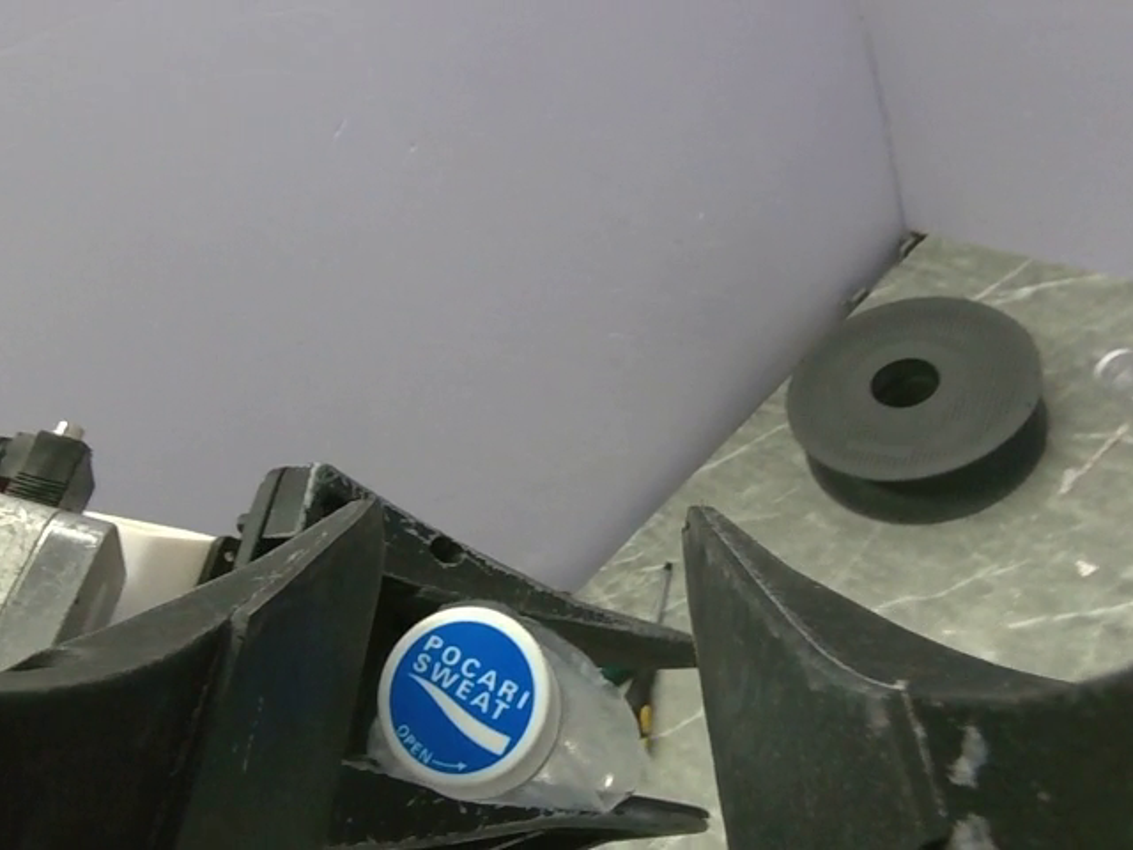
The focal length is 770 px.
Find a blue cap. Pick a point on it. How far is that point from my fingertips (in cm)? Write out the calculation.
Where the fingertips would meet: pixel (529, 518), depth: about 14.9 cm
Blue cap: pixel (470, 700), depth: about 12.8 cm
Ahead = object depth - fingertip depth = 12.8 - 14.9 = -2.1 cm
Right of the fingertips: about -0.9 cm
Down from the fingertips: about 2.8 cm
Distance = sqrt(ahead^2 + right^2 + down^2) = sqrt((-2.1)^2 + (-0.9)^2 + 2.8^2) = 3.6 cm
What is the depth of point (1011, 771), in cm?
4.4
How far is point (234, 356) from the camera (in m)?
0.536
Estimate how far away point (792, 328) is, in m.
0.813
